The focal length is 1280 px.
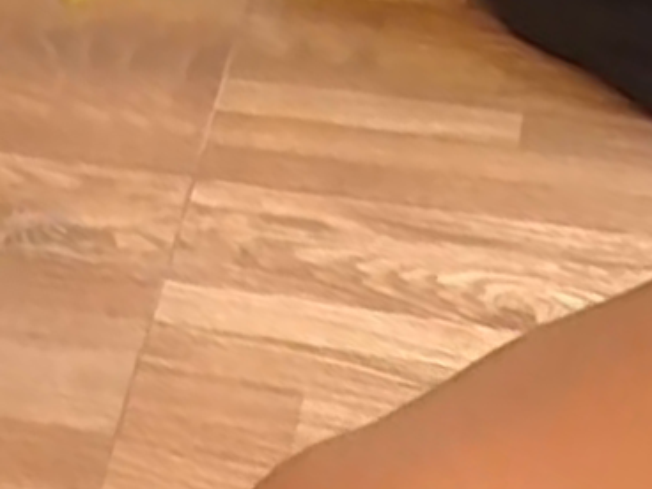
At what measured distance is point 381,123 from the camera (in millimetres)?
808

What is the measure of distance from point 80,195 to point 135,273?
6.7 centimetres

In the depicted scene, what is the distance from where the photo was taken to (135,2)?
861mm

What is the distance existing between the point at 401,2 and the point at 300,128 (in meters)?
0.120

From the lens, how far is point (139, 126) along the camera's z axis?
2.631ft

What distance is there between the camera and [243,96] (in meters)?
0.819

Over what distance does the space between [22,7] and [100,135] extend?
0.135m

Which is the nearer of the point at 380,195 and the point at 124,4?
the point at 380,195

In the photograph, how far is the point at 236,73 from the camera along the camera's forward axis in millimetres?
830

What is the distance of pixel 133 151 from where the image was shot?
79.2cm

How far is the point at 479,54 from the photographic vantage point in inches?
32.62

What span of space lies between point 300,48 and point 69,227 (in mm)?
199

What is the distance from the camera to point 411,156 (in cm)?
79.2

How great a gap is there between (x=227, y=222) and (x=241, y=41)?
0.143 metres

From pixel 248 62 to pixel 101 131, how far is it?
0.108 meters

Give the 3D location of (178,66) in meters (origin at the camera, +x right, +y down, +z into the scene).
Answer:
(-0.096, -0.116, 0.831)

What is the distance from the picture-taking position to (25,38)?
33.65 inches

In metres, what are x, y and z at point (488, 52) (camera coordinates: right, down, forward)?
(0.102, -0.122, 0.830)

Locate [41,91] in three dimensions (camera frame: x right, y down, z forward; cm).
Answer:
(-18.6, -10.1, 82.7)
